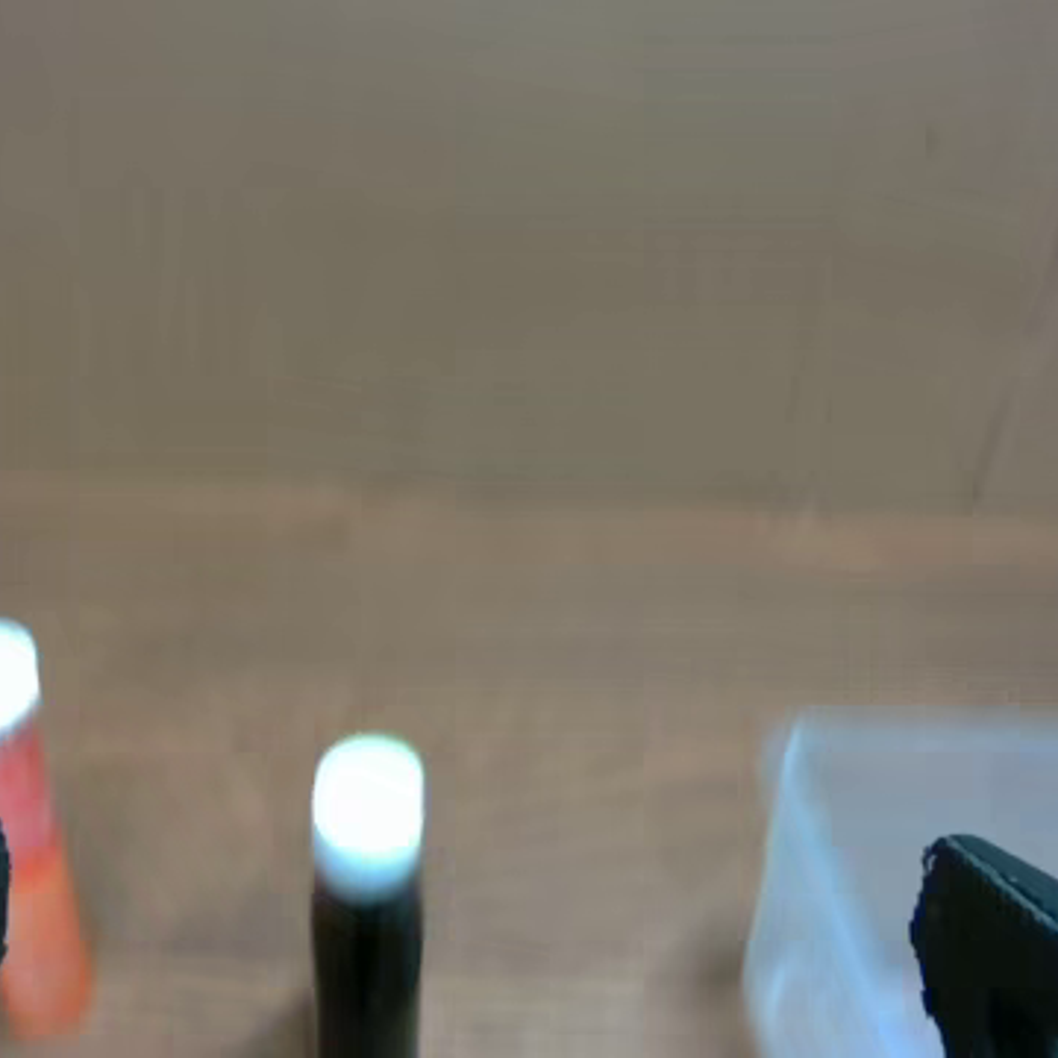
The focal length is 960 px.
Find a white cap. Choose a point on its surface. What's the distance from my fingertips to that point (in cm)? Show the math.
Where the fingertips would meet: pixel (449, 869), depth ~ 9.5 cm
White cap: pixel (368, 789), depth ~ 25.5 cm
Ahead = object depth - fingertip depth = 25.5 - 9.5 = 16.0 cm
Right of the fingertips ~ -2.3 cm
Down from the fingertips ~ 3.5 cm
Distance = sqrt(ahead**2 + right**2 + down**2) = sqrt(16.0**2 + (-2.3)**2 + 3.5**2) = 16.5 cm
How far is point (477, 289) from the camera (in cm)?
58.8
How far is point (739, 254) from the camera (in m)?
0.58
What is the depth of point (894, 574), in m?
0.59
